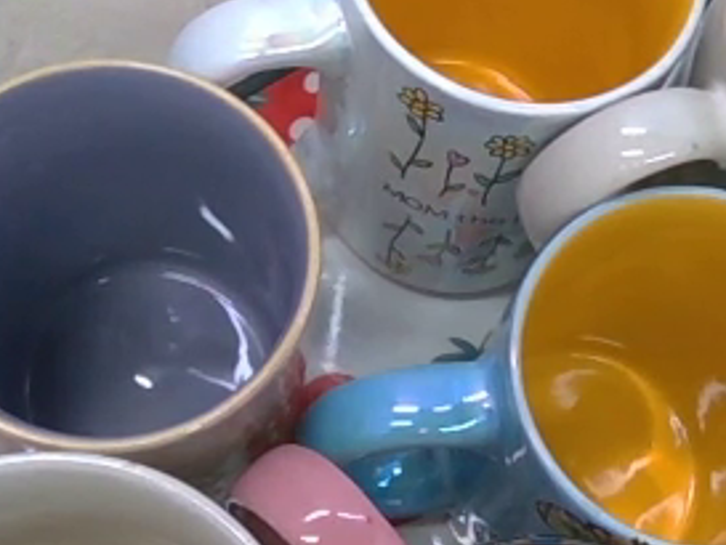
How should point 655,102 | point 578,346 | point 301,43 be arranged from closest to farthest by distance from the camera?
1. point 655,102
2. point 301,43
3. point 578,346

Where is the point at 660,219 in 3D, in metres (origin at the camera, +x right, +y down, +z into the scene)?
(0.066, -0.011, 0.253)

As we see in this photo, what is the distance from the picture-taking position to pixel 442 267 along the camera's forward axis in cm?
33.9

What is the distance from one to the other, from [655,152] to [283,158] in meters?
0.079

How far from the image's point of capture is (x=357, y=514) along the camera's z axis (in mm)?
231

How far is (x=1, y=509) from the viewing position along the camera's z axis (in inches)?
8.44

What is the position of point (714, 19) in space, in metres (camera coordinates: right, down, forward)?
(0.079, -0.056, 0.259)

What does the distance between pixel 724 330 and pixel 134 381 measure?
0.546ft

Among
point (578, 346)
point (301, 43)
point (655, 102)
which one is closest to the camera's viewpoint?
point (655, 102)

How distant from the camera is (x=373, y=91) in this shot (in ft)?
0.907

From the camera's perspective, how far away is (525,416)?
23.0cm

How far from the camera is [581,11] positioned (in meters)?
0.314

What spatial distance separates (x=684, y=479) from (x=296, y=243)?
13.3 centimetres

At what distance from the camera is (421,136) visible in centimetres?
27.7

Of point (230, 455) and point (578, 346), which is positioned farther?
point (578, 346)

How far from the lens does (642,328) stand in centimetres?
29.6

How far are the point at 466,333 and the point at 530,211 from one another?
0.100m

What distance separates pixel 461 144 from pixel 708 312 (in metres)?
0.074

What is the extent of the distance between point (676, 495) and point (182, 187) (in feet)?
0.513

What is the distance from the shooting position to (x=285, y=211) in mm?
257

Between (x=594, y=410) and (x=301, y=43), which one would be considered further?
(x=594, y=410)

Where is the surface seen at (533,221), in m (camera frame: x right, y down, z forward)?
(0.040, -0.011, 0.267)
